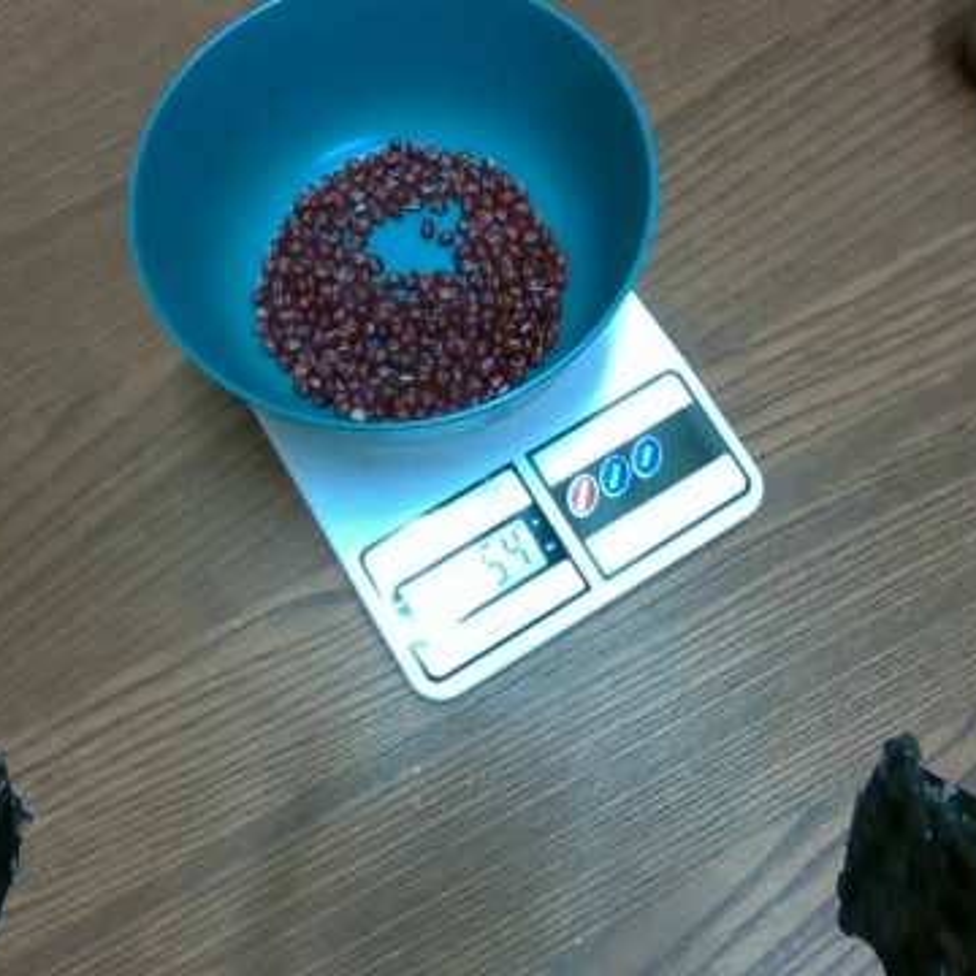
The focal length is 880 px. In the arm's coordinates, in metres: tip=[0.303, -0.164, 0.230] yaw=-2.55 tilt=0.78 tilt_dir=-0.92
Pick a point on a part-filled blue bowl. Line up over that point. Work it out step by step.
Part-filled blue bowl: pixel (196, 220)
Spot straight below the gripper: (473, 789)
Error right in the picture ≈ -0.096 m
Error up in the picture ≈ 0.187 m
Picture right, in the arm's axes = (cos(yaw), sin(yaw)) = (cos(-2.55), sin(-2.55)) = (-0.830, -0.558)
Picture up, in the arm's axes = (-sin(yaw), cos(yaw)) = (0.558, -0.830)
Move = error right * picture right + error up * picture up = -0.096 * (-0.830, -0.558) + 0.187 * (0.558, -0.830) = (0.184, -0.102) m
Goal = tip + move = (0.303, -0.164) + (0.184, -0.102) = (0.487, -0.266) m
Distance to move = sqrt(0.184^2 + (-0.102)^2) = 0.210 m
Lined up before the move (within 0.02 m)? 0.210 >= 0.02, so no
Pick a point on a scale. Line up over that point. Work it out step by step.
Scale: pixel (662, 486)
Spot straight below the gripper: (473, 789)
Error right in the picture ≈ 0.071 m
Error up in the picture ≈ 0.108 m
Picture right, in the arm's axes = (cos(yaw), sin(yaw)) = (cos(-2.55), sin(-2.55)) = (-0.830, -0.558)
Picture up, in the arm's axes = (-sin(yaw), cos(yaw)) = (0.558, -0.830)
Move = error right * picture right + error up * picture up = 0.071 * (-0.830, -0.558) + 0.108 * (0.558, -0.830) = (0.001, -0.129) m
Goal = tip + move = (0.303, -0.164) + (0.001, -0.129) = (0.304, -0.293) m
Distance to move = sqrt(0.001^2 + (-0.129)^2) = 0.129 m
Lined up before the move (within 0.02 m)? 0.129 >= 0.02, so no
